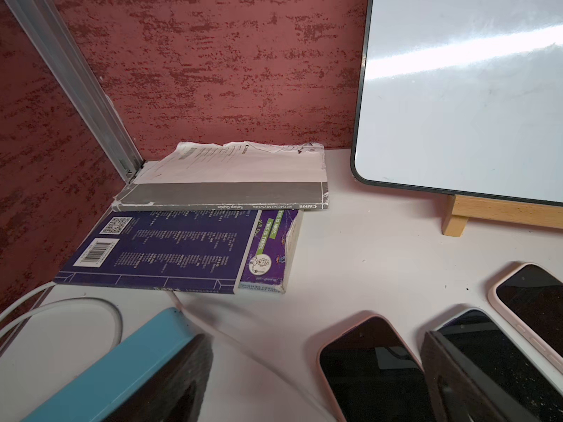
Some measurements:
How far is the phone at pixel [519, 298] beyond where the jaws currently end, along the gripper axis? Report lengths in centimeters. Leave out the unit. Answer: 10.5
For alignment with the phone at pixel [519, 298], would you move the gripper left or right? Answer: right
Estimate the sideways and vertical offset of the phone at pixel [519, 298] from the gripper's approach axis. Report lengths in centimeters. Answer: right: 19.6, down: 8.7
